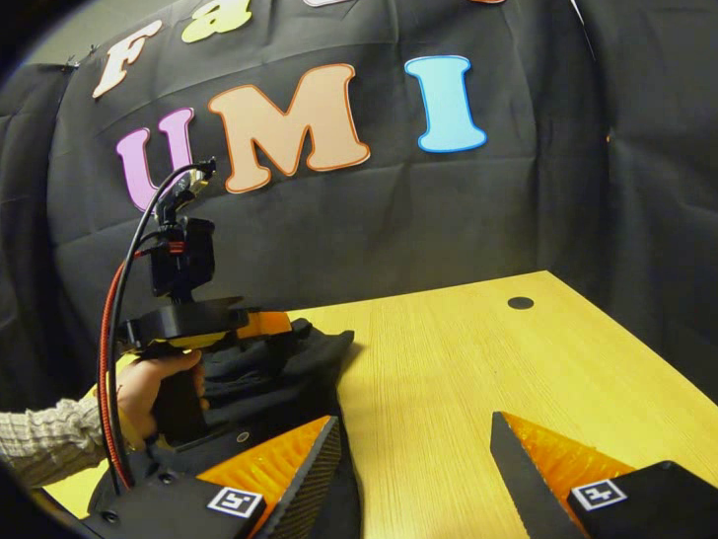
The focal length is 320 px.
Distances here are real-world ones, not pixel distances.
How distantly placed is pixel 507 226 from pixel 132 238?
1.017m

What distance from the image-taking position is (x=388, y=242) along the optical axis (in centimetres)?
74.4

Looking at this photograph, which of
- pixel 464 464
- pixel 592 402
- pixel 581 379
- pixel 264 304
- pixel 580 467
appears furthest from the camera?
pixel 264 304

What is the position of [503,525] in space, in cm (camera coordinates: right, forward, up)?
(10.6, 15.7, -22.6)

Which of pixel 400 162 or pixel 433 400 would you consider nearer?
pixel 433 400

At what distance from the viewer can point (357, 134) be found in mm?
677

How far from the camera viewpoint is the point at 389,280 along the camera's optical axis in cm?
76.9

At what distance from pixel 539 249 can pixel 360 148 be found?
1.697 feet

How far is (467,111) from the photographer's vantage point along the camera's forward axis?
25.34 inches

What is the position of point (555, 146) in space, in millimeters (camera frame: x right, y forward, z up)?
(470, 653, 367)

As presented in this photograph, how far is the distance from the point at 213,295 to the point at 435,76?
81.9 cm

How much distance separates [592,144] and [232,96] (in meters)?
0.922

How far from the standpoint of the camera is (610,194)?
2.251 feet

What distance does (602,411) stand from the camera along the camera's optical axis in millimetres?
264

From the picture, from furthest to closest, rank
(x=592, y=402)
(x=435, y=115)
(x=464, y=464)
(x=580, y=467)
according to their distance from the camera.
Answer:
1. (x=435, y=115)
2. (x=592, y=402)
3. (x=464, y=464)
4. (x=580, y=467)

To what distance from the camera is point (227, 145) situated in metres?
0.690

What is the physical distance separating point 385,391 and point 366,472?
14.2 cm

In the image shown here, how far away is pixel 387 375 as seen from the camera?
42.3cm

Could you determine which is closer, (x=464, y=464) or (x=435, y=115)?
(x=464, y=464)

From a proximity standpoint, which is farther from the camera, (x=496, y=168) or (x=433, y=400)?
(x=496, y=168)

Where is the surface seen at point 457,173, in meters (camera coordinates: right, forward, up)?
(0.215, 0.690, 0.254)

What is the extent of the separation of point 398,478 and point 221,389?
0.275 m

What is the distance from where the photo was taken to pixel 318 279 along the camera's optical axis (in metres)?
0.775
